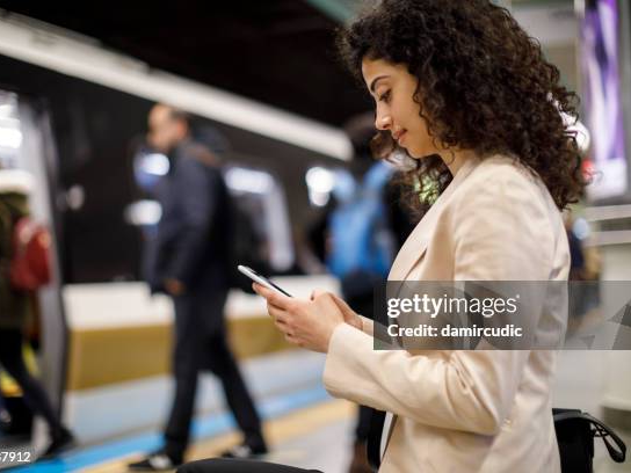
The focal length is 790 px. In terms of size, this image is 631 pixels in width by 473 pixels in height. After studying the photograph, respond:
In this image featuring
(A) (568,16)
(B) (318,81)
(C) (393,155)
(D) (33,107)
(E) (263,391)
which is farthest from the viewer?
(B) (318,81)

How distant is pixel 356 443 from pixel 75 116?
2.90m

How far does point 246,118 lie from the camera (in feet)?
25.5

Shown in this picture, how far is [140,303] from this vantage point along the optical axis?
5.76m

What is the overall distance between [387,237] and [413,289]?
103 inches

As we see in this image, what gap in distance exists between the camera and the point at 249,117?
7.85 m

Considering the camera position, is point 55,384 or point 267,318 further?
point 267,318

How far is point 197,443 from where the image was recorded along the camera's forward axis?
5205 millimetres

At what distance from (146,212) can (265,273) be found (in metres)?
1.01

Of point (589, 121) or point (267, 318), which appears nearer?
point (589, 121)

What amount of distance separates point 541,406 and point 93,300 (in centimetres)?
436

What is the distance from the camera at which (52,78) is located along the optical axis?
5.05 metres

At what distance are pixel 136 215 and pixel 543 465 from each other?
486 centimetres

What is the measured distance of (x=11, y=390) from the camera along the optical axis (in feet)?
16.0

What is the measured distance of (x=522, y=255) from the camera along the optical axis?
120 cm

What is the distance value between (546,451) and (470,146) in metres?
0.53

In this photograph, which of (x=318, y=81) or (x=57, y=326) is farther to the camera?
(x=318, y=81)

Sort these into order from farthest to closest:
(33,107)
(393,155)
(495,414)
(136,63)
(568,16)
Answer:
1. (136,63)
2. (33,107)
3. (568,16)
4. (393,155)
5. (495,414)

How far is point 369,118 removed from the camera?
4.19m

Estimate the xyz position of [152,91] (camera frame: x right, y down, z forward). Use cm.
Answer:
(-126, -113, 611)

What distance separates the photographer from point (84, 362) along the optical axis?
5.06 metres

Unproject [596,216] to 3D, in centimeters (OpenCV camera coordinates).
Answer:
(138, -10, 387)

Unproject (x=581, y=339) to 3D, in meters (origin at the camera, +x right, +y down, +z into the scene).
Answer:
(0.77, 0.30, 2.30)
